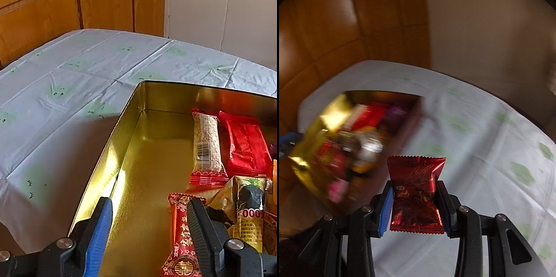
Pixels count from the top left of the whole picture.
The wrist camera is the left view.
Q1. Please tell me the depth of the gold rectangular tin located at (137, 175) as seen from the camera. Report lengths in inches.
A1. The depth is 9.3 inches.

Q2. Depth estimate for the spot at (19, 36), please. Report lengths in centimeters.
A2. Looks like 54.9 centimeters.

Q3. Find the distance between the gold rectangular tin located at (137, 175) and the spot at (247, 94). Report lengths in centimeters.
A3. Around 18.3 centimeters.

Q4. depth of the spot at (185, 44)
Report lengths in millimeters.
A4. Roughly 509 millimeters.

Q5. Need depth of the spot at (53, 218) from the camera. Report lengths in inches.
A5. Looks like 7.8 inches.

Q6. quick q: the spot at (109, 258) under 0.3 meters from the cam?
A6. Yes.

